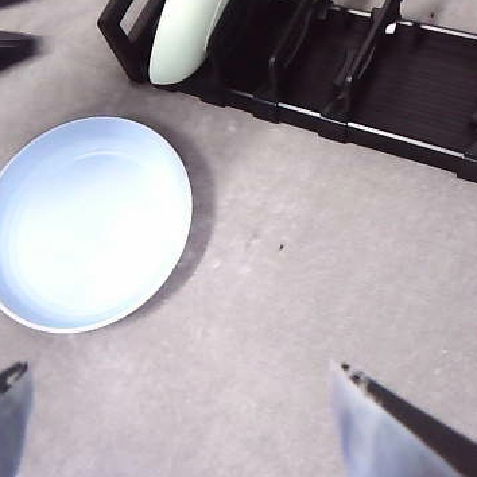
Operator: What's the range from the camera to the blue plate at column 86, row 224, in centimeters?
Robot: 54 centimeters.
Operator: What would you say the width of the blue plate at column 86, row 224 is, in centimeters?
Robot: 20 centimeters.
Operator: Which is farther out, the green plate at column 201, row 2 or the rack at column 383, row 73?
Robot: The rack.
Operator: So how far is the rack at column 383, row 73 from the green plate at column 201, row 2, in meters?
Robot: 0.17 meters.
